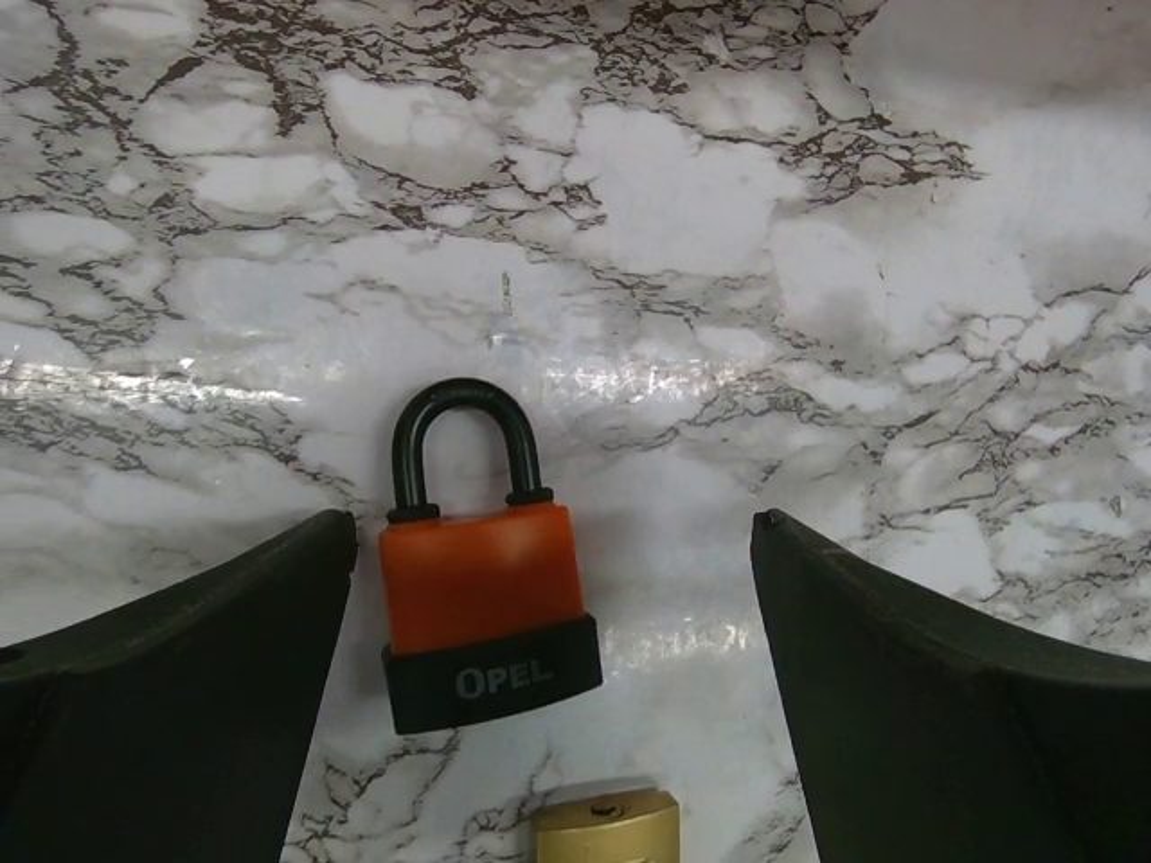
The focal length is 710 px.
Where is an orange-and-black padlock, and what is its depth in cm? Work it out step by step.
Pixel: (493, 630)
Edges: (441, 381), (502, 715)
Size in pixels = √((502 - 441)² + (715 - 381)²) = 340 px
Actual size ≈ 7.3 cm
Depth = focal length · actual size / size in pixels = 710 · 7.3 / 340 = 15.2 cm
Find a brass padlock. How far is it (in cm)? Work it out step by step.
Pixel: (633, 826)
Edges: (533, 826), (678, 826)
Size in pixels = 678 - 533 = 145 px
Actual size ≈ 3.6 cm
Depth = focal length · actual size / size in pixels = 710 · 3.6 / 145 = 17.6 cm
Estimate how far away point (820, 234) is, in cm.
19.4
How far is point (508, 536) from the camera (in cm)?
15.3
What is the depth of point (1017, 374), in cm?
21.6
